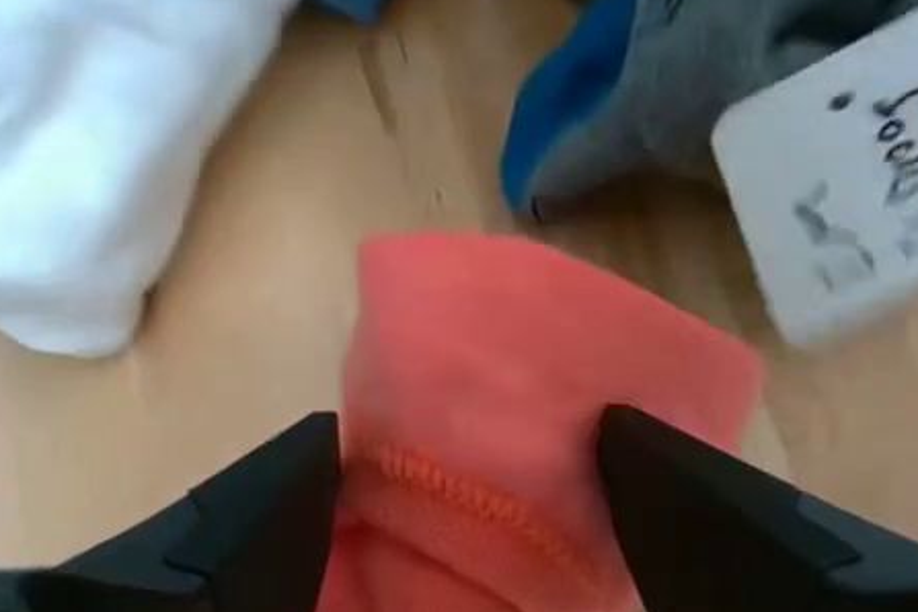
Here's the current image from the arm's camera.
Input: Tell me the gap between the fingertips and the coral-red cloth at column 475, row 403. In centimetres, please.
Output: I'd put it at 1.2 centimetres.
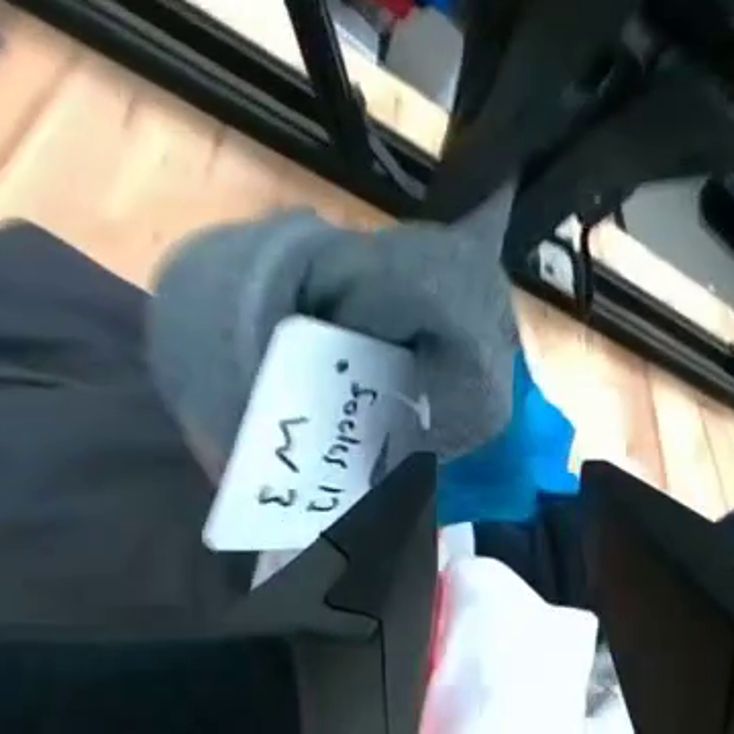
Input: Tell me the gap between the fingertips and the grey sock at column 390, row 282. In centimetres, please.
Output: I'd put it at 6.1 centimetres.
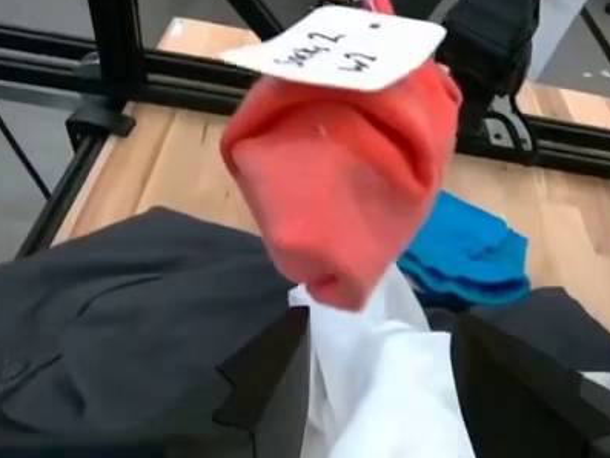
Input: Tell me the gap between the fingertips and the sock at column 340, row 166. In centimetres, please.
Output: I'd put it at 3.7 centimetres.
